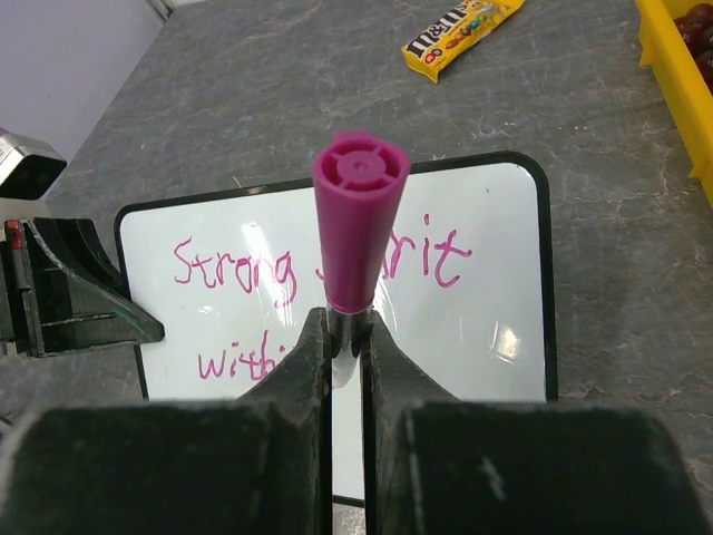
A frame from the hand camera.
**Question:** For this image, determine the depth of the spot at pixel x=579, y=114. (Unit: cm)
**Answer:** 38.6

**Question:** What's the z-distance of the spot at pixel x=56, y=387 from the camera, in cm?
**Answer:** 46.3

**Question:** how far away is the spot at pixel x=400, y=340 from the camera in this shot
(Unit: cm)
**Answer:** 25.2

**Question:** Has the spot at pixel x=603, y=415 got more than 8 centimetres of space between it and the camera? (Y/N)
**Answer:** N

**Question:** Looking at this photo, is the spot at pixel x=411, y=323 or the spot at pixel x=409, y=40 farther from where the picture was taken?
**Answer:** spot at pixel x=409, y=40

**Question:** What distance is the spot at pixel x=392, y=33 from the camera at, in cm?
**Answer:** 53.3

**Question:** Please give distance of the spot at pixel x=579, y=114 from the spot at pixel x=400, y=340. (Unit: cm)
**Answer:** 28.5

